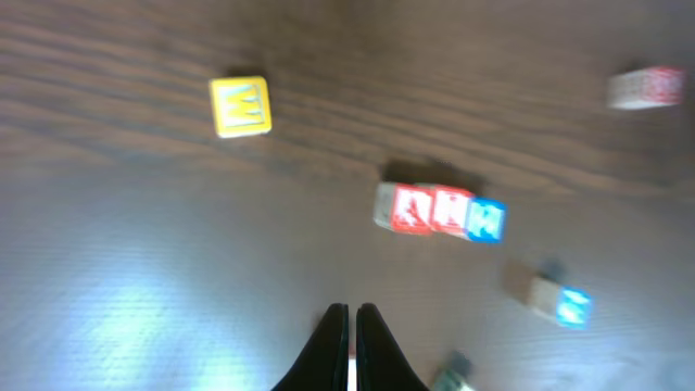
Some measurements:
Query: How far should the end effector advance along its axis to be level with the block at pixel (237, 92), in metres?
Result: The remaining forward travel before the fingers are even with the block at pixel (237, 92) is 0.133 m.
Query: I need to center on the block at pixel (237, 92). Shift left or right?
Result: To line up with the block at pixel (237, 92), the gripper must shift left.
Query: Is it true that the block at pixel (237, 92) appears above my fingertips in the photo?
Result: Yes.
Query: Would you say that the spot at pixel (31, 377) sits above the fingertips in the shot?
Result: No.
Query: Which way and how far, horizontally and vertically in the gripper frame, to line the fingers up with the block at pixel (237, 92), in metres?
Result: In the end effector's frame, pointing the fingers straight at the block at pixel (237, 92) calls for a shift of 0.063 m left and 0.037 m up.
